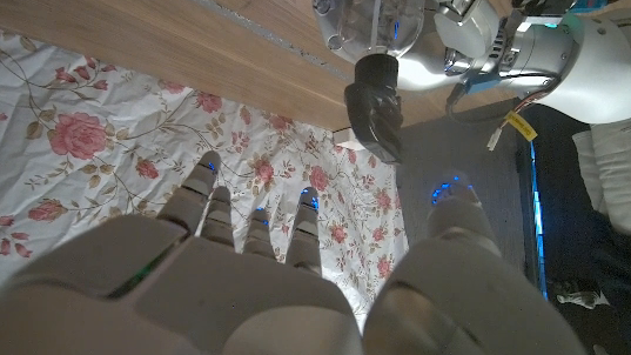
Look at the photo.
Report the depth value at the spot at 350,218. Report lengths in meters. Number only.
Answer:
0.926
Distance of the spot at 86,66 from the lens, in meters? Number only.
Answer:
0.470
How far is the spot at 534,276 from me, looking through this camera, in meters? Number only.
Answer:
1.642
